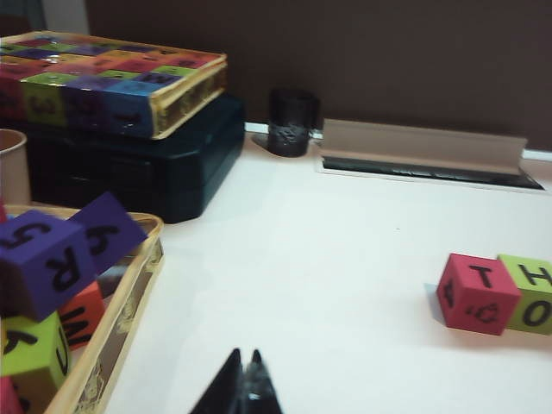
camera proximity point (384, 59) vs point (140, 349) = Point (140, 349).
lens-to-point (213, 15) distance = 650mm.
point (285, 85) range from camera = 703mm.
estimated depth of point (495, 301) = 345mm.
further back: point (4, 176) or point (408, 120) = Point (408, 120).
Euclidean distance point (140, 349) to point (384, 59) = 587mm.
